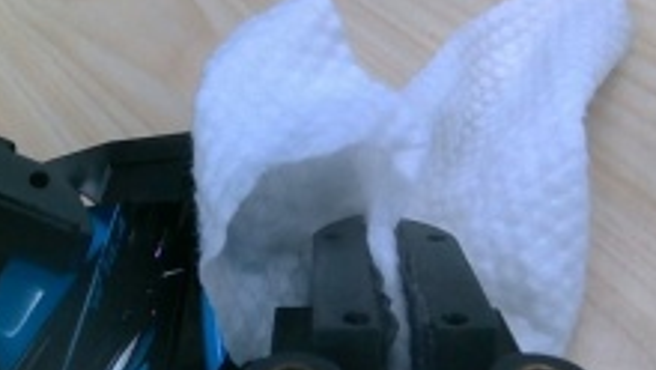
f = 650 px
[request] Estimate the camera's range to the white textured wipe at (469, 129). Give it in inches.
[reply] Close to 4.5 in.
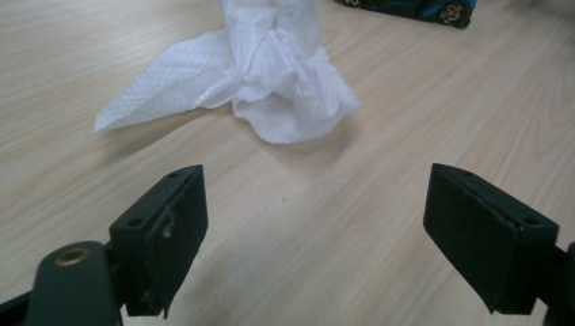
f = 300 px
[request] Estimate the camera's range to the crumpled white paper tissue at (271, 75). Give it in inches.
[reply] Close to 6.5 in.
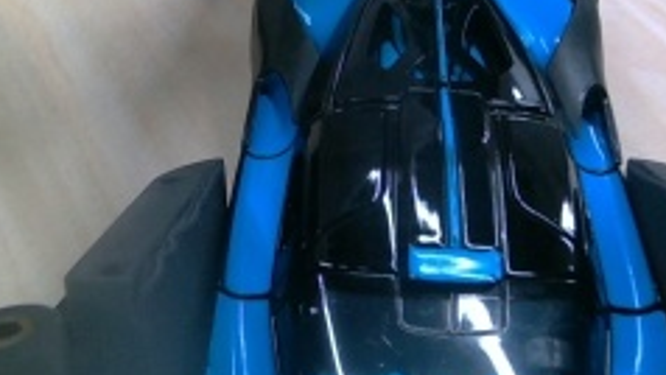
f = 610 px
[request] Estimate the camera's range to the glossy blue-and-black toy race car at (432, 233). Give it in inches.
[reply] Close to 2.9 in.
